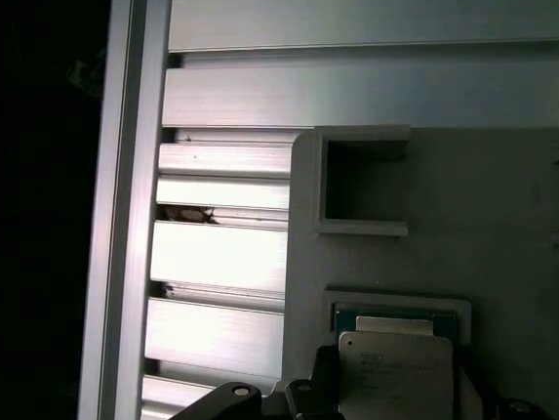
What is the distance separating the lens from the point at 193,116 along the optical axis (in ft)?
0.607

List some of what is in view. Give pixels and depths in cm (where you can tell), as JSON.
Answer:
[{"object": "cpu", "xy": [393, 366], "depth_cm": 11.1}, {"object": "grey fixture plate", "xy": [503, 220]}]

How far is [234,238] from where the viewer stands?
177mm

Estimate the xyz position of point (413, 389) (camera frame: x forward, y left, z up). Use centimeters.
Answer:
(10.9, -3.8, -5.1)

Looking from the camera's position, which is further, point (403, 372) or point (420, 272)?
point (420, 272)

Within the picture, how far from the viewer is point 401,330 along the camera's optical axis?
0.116 m

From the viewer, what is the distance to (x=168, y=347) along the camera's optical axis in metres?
0.179

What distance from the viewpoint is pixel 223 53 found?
7.37 inches

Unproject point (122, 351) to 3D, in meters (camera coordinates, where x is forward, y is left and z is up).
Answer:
(0.184, 0.077, -0.069)

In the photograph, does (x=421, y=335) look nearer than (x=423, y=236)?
Yes

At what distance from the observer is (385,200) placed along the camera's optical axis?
14.8cm

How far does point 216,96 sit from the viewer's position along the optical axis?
18.4 centimetres

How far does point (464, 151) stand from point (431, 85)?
35 millimetres

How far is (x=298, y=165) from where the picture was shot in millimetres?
154

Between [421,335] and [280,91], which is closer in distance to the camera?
[421,335]

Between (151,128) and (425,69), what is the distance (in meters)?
0.127
